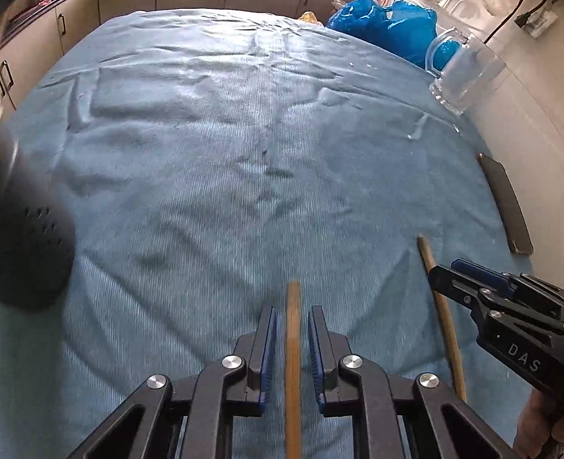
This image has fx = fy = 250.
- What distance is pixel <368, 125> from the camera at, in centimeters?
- approximately 21.8 cm
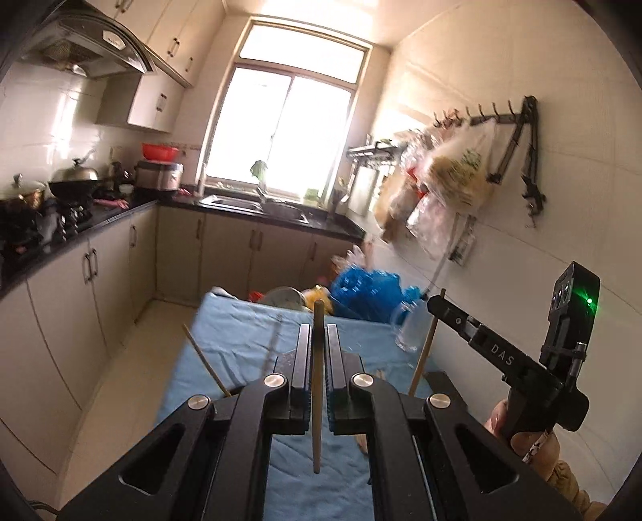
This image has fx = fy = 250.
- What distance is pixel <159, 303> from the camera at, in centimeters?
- approximately 156.3 cm
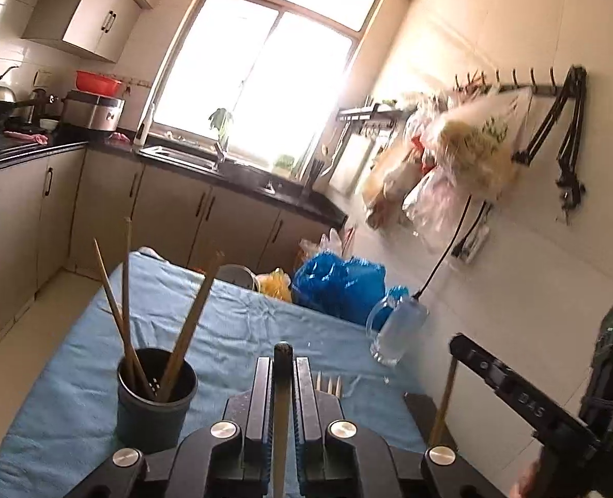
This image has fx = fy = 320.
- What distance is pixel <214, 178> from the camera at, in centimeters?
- approximately 149.3 cm
